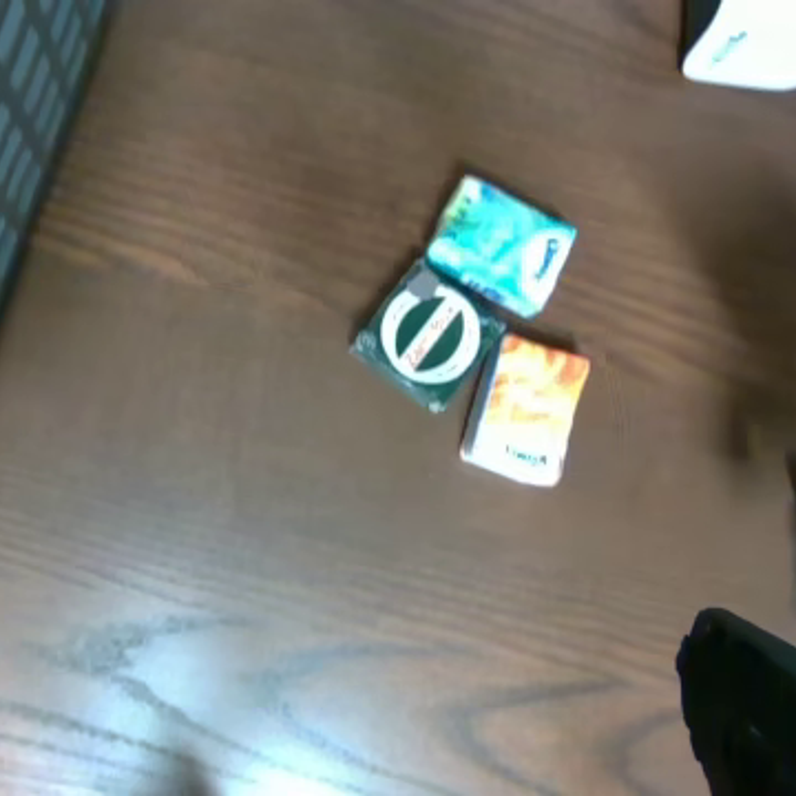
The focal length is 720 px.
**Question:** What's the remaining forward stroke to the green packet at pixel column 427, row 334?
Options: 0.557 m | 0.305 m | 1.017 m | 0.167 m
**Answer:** 0.305 m

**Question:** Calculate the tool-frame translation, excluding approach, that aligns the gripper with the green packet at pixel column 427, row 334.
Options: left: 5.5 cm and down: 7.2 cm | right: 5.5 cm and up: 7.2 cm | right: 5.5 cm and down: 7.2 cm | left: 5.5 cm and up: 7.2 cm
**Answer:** right: 5.5 cm and down: 7.2 cm

